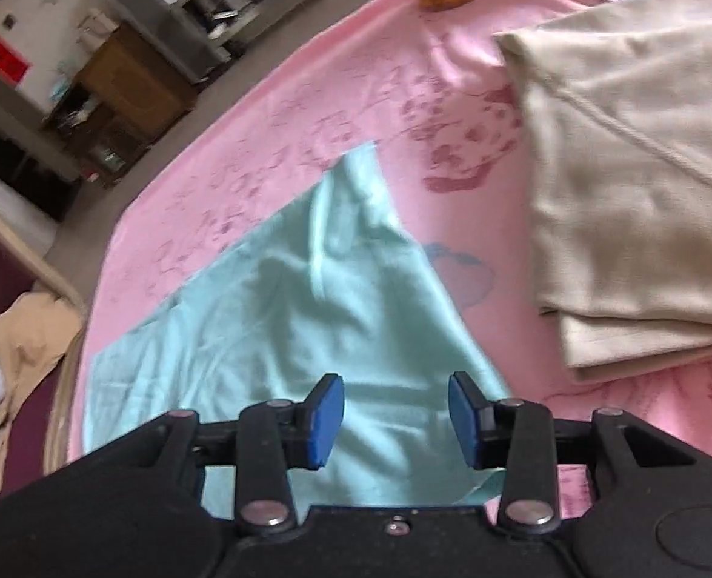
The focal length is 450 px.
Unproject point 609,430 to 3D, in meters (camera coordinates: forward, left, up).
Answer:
(0.075, -0.049, -0.028)

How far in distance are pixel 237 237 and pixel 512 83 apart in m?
0.262

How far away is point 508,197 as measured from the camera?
0.788ft

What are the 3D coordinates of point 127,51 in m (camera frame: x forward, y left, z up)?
(1.782, 1.145, 1.133)

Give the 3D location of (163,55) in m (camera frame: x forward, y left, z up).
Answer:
(1.979, 1.034, 1.196)

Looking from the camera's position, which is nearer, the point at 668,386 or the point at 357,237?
the point at 668,386

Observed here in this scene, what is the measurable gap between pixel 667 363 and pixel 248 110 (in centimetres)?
54.0

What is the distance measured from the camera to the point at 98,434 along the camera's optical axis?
37.6 cm

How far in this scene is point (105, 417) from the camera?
1.250 feet

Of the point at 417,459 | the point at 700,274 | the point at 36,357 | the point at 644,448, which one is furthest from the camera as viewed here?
the point at 36,357

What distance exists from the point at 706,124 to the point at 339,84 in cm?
35.4

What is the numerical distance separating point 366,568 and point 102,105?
2547 mm

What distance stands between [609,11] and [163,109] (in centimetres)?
229.0

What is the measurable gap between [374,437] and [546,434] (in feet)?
0.483

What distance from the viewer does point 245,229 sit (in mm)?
393

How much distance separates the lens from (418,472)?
0.193 metres

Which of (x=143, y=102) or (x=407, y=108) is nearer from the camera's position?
(x=407, y=108)

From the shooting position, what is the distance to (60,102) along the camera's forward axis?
1912mm

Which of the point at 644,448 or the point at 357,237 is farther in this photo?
the point at 357,237

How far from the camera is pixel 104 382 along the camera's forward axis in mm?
402

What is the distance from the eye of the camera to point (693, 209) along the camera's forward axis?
0.146 meters

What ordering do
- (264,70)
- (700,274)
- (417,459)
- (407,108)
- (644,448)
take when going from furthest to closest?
(264,70) → (407,108) → (417,459) → (700,274) → (644,448)

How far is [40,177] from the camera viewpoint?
10.253 feet
